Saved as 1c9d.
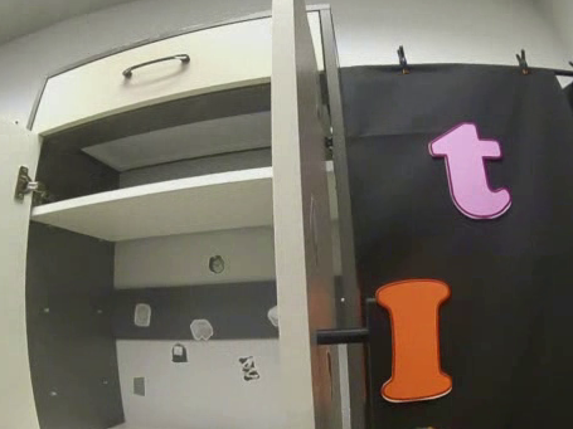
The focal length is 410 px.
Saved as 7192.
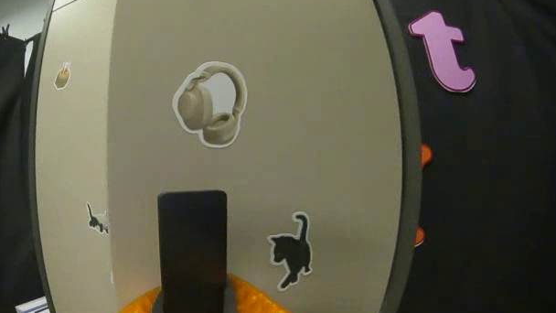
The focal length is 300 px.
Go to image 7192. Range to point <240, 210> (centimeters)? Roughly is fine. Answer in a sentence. I'd say 18 centimetres.
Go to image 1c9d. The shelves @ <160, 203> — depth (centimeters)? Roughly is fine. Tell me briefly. Approximately 57 centimetres.
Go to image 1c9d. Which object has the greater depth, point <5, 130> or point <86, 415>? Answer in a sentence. Point <86, 415> is deeper.
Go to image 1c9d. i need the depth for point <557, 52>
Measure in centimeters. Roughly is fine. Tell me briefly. Looks like 152 centimetres.
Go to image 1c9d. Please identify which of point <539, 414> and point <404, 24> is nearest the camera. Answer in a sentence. Point <539, 414> is closer to the camera.
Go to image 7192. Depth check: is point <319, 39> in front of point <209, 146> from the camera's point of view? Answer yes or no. No.
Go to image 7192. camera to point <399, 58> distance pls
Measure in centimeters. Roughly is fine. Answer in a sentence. I'd estimate 27 centimetres.
